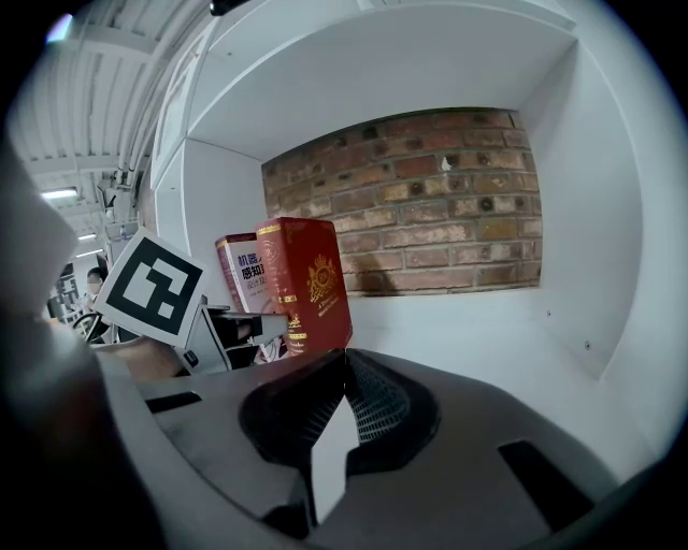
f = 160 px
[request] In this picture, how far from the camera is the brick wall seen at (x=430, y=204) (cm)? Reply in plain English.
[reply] The brick wall seen at (x=430, y=204) appears at a camera distance of 35.9 centimeters.
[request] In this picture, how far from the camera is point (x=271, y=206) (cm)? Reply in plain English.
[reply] Point (x=271, y=206) appears at a camera distance of 51.7 centimeters.
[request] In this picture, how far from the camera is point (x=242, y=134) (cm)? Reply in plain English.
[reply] Point (x=242, y=134) appears at a camera distance of 26.0 centimeters.
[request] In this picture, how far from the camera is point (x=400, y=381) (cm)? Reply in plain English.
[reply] Point (x=400, y=381) appears at a camera distance of 6.4 centimeters.
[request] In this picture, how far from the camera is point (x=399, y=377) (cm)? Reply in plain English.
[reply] Point (x=399, y=377) appears at a camera distance of 6.7 centimeters.
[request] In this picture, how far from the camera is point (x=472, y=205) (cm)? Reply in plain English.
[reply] Point (x=472, y=205) appears at a camera distance of 32.3 centimeters.
